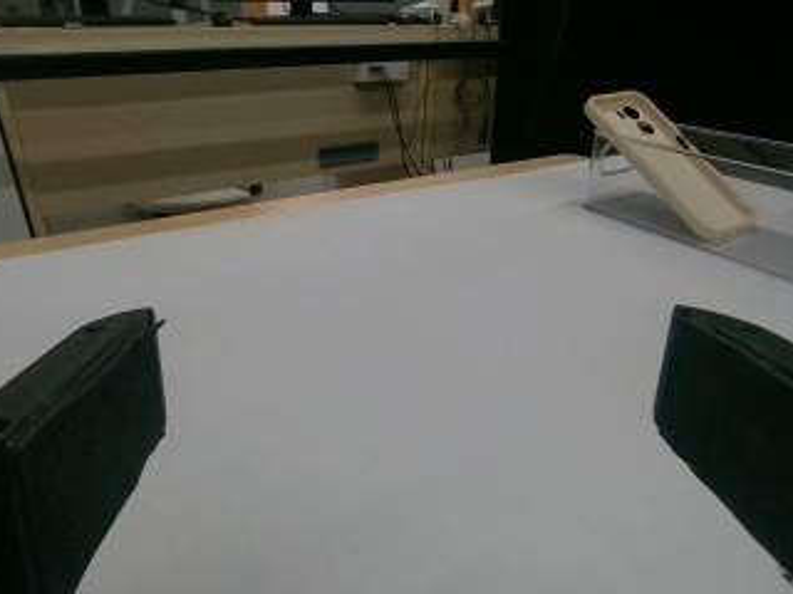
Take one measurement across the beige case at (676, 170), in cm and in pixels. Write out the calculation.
Real span: about 16.9 cm
Edge pixels: (603, 95), (734, 230)
Span in pixels = sqrt((734 - 603)^2 + (230 - 95)^2) = 188 px
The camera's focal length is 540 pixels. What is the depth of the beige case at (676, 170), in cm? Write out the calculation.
Depth = focal length * real span / span in pixels = 540 * 16.9 / 188 = 48.5 cm
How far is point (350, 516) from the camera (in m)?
0.204
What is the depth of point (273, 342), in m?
0.309
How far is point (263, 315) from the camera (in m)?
0.335
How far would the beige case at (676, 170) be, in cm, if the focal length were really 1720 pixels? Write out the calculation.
Depth = focal length * real span / span in pixels = 1720 * 16.9 / 188 = 154.6 cm
